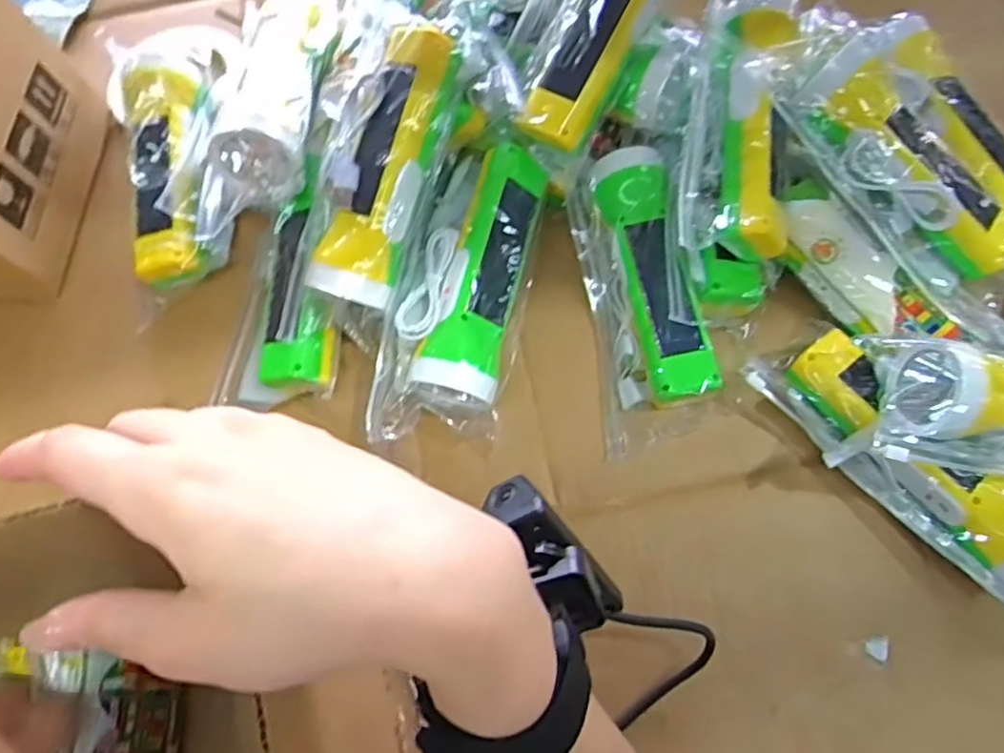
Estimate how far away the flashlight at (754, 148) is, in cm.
42.4
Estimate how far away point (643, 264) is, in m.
0.411
